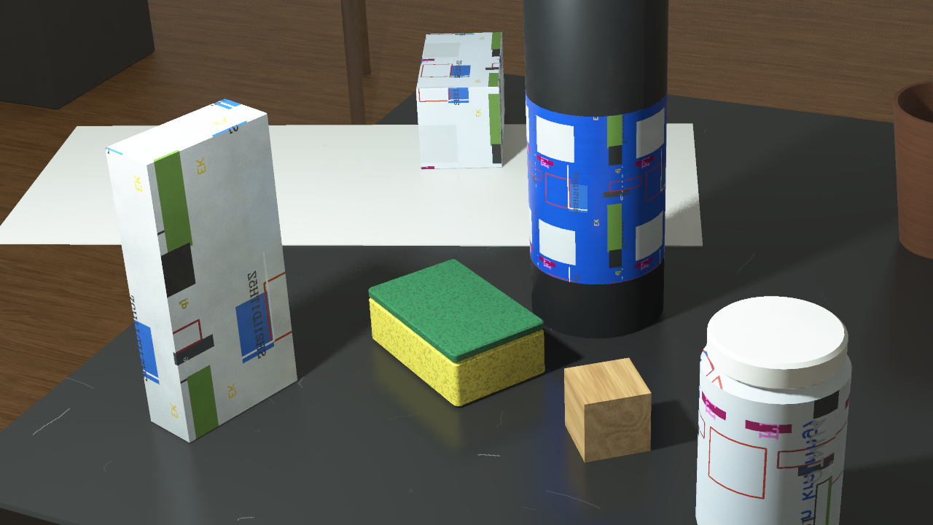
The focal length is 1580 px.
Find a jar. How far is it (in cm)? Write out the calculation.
Pixel: (773, 415)
Edges: (699, 409), (848, 413)
Span in the image = √((848 - 699)² + (413 - 409)²) = 149 px
True span ≈ 7.3 cm
Depth = focal length · true span / span in the image = 1580 · 7.3 / 149 = 77.4 cm
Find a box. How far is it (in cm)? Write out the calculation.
Pixel: (461, 100)
Edges: (417, 102), (504, 99)
Span in the image = √((504 - 417)² + (102 - 99)²) = 87 px
True span ≈ 6.7 cm
Depth = focal length · true span / span in the image = 1580 · 6.7 / 87 = 121.7 cm
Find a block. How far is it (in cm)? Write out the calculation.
Pixel: (607, 410)
Edges: (600, 362), (616, 456)
Span in the image = √((616 - 600)² + (456 - 362)²) = 95 px
True span ≈ 5.5 cm
Depth = focal length · true span / span in the image = 1580 · 5.5 / 95 = 91.5 cm
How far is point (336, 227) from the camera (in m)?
1.17
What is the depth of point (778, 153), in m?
1.25
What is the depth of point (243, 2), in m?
3.82
